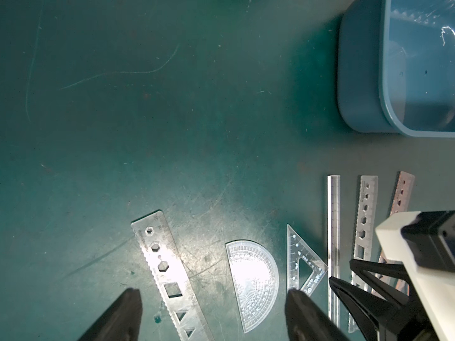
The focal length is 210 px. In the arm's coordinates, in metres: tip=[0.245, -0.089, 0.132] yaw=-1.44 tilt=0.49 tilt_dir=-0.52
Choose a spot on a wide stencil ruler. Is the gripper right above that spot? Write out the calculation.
Wide stencil ruler: at (151, 228)
Going straight down, the gripper lands at: (177, 226)
Error right in the image ≈ -0.025 m
Error up in the image ≈ 0.000 m
Image right, in the arm's axes = (cos(yaw), sin(yaw)) = (cos(-1.44), sin(-1.44)) = (0.130, -0.991)
Image up, in the arm's axes = (-sin(yaw), cos(yaw)) = (0.991, 0.130)
Move = error right × image right + error up × image up = -0.025 × (0.130, -0.991) + 0.000 × (0.991, 0.130) = (-0.003, 0.025) m
New position = tip + move = (0.245, -0.089) + (-0.003, 0.025) = (0.242, -0.064) m
Length of the move = √((-0.003)² + 0.025²) = 0.025 m
Lined up (within 0.02 m)? 0.025 ≥ 0.02, so no
